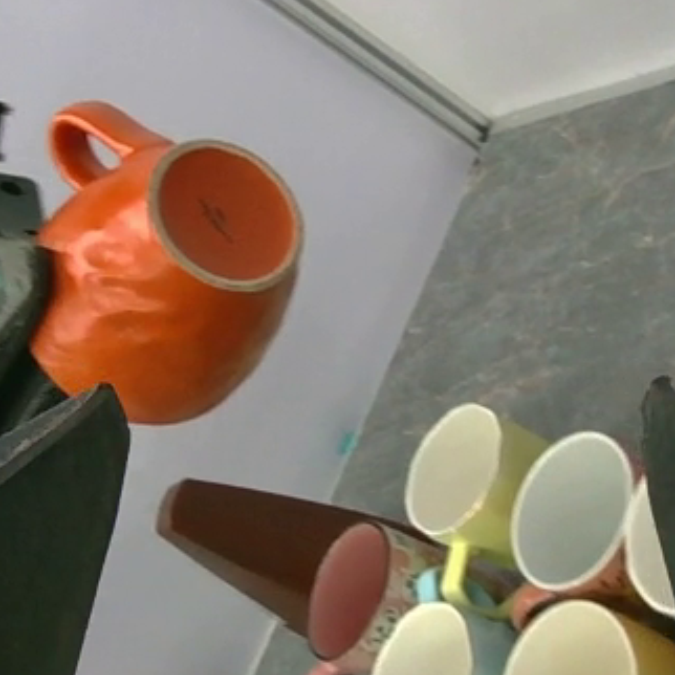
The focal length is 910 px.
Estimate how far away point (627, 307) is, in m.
0.650
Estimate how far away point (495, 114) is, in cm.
100.5
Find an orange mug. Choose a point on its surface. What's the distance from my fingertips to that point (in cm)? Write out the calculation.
Where the fingertips would meet: pixel (382, 405), depth ≈ 15.0 cm
Orange mug: pixel (170, 237), depth ≈ 19.0 cm
Ahead = object depth − fingertip depth = 19.0 − 15.0 = 4.0 cm
Right of the fingertips ≈ -4.5 cm
Down from the fingertips ≈ -3.0 cm
Total distance = √(ahead² + right² + down²) = √(4.0² + (-4.5)² + (-3.0)²) = 6.7 cm
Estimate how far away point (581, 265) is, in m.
0.719
